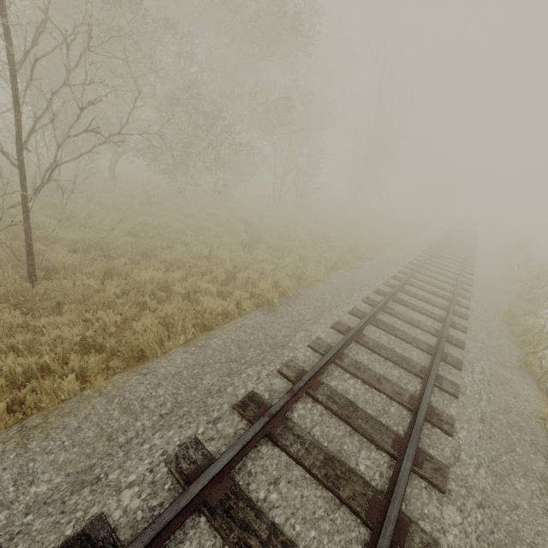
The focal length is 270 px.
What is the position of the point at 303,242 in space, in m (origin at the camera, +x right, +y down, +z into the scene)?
(1.43, -1.51, 13.28)

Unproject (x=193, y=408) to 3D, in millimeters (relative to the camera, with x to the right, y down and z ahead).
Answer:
(-1041, 1753, 3562)

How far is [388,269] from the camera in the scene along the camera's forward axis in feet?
35.6

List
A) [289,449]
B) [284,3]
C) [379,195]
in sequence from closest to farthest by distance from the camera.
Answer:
[289,449] → [284,3] → [379,195]

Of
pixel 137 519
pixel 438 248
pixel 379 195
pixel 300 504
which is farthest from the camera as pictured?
pixel 379 195

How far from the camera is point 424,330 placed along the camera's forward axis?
6.68 m

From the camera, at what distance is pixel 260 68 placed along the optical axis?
621 inches

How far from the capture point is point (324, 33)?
2603cm

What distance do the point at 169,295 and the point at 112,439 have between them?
4.22 meters

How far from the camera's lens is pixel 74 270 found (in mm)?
6613

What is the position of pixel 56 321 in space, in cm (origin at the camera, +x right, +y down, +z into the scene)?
(-385, 84, 486)

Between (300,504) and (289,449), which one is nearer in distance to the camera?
(300,504)

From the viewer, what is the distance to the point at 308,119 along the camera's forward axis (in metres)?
17.6

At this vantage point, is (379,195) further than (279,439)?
Yes

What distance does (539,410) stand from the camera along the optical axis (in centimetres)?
529

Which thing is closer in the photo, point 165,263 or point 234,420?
point 234,420

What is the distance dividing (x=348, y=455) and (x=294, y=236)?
1128 cm

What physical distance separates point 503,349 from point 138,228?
11564 millimetres

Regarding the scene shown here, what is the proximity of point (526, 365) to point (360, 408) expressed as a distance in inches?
210

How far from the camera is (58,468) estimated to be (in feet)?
9.04

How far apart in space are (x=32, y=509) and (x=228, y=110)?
623 inches

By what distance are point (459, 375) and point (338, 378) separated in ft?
8.84

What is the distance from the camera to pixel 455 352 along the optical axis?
20.1 ft
